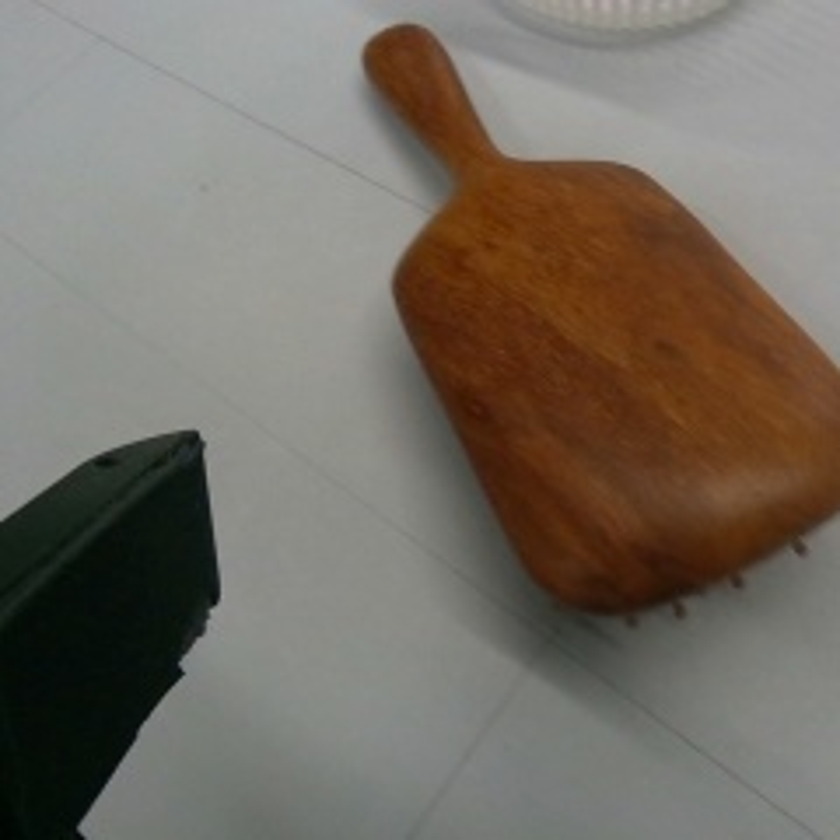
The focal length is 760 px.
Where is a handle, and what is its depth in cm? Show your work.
Location: (407, 61)
Opposite edges: (403, 121), (461, 82)
Apparent span = √((461 - 403)² + (121 - 82)²) = 70 px
Physical span ≈ 2.4 cm
Depth = focal length · physical span / apparent span = 760 · 2.4 / 70 = 26.1 cm
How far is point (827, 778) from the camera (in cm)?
17.7
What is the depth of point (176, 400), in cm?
24.4
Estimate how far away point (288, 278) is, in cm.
25.9
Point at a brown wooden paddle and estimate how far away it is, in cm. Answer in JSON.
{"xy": [663, 425], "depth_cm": 16.0}
